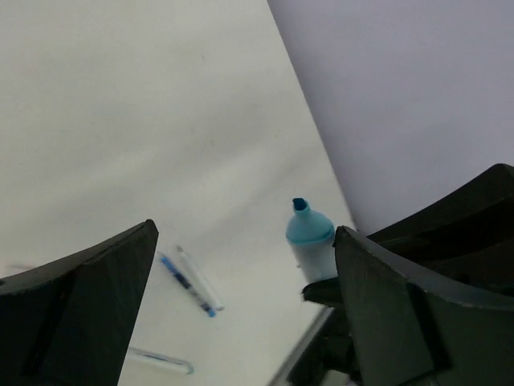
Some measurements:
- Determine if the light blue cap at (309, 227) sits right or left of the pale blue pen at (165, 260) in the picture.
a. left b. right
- b
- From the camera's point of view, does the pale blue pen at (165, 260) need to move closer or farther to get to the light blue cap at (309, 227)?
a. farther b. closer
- b
